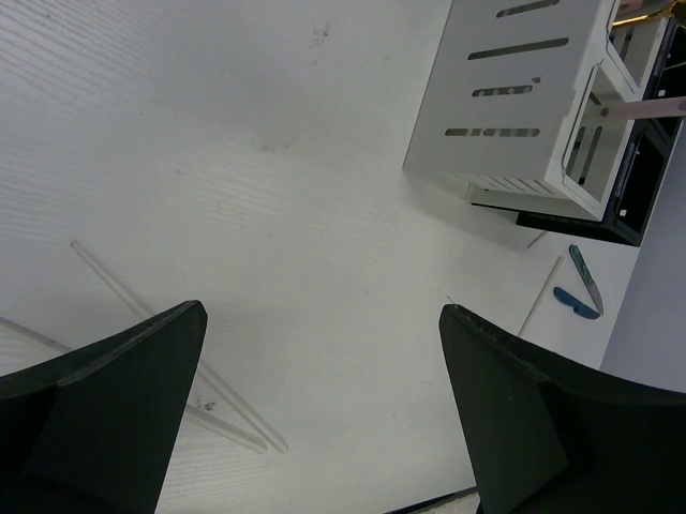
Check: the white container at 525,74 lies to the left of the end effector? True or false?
false
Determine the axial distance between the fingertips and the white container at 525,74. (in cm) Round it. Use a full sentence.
Along where the gripper points, the separation between its tips and the white container at 525,74 is 20 centimetres.
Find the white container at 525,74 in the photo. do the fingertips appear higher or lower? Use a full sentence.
The fingertips are lower in the photo.
